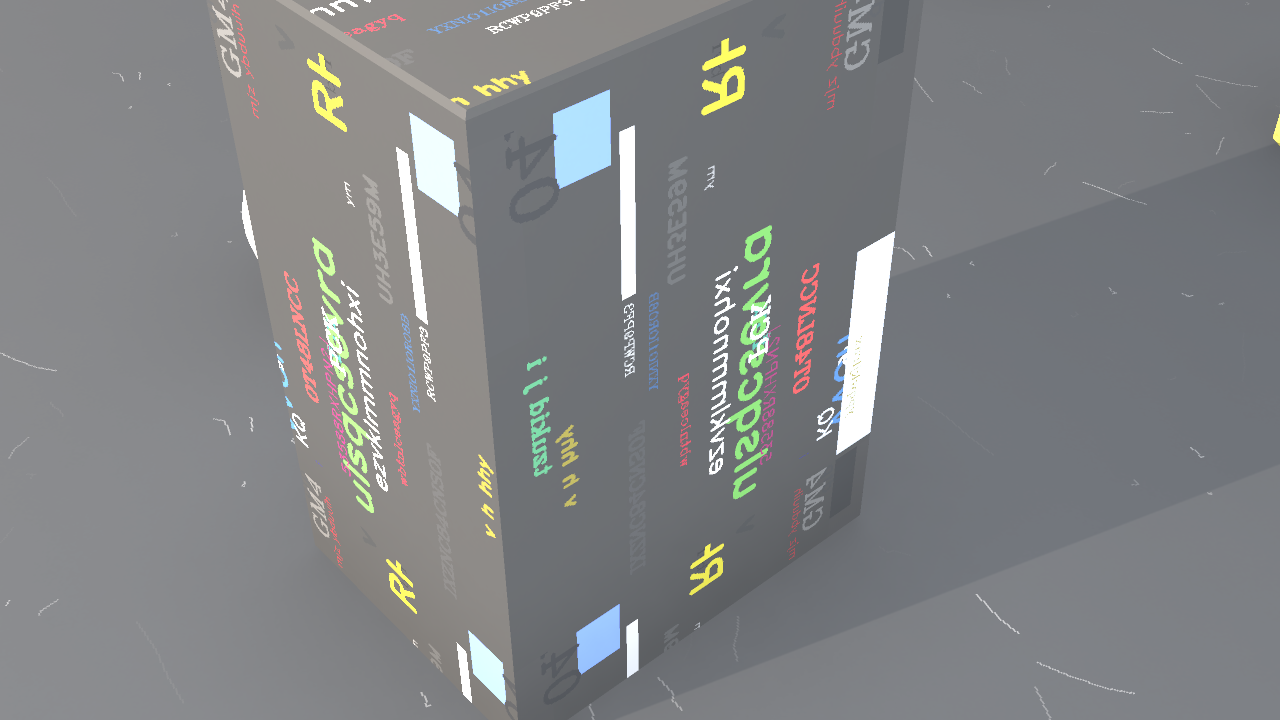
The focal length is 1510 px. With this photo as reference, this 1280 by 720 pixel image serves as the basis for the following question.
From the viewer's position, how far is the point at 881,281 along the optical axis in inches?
9.94

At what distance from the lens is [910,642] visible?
0.266 m

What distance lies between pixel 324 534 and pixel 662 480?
7.4 cm

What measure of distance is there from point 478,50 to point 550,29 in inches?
0.40

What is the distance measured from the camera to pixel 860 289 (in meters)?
0.249

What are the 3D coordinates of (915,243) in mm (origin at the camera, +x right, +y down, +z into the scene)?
(66, -28, 361)

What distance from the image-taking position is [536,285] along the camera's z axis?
19.4cm

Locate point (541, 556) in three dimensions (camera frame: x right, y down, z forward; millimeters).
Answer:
(-15, 29, 224)

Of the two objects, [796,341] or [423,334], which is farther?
[796,341]

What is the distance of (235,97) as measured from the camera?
0.221 metres

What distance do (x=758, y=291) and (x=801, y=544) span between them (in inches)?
2.65

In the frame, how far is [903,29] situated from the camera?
0.222m

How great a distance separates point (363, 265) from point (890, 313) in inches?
6.27

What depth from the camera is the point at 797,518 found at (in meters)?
0.272

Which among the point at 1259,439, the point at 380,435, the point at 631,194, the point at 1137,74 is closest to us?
the point at 631,194

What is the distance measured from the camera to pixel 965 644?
0.870 ft

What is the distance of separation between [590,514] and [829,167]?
63mm

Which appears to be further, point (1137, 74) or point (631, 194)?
point (1137, 74)

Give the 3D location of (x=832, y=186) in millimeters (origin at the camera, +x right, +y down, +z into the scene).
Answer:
(29, -26, 229)

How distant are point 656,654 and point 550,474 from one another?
0.195 feet

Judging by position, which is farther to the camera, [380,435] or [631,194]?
[380,435]

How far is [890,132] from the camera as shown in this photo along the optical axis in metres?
0.233

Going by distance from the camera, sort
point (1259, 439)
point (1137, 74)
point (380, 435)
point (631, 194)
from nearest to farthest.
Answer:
point (631, 194), point (380, 435), point (1259, 439), point (1137, 74)
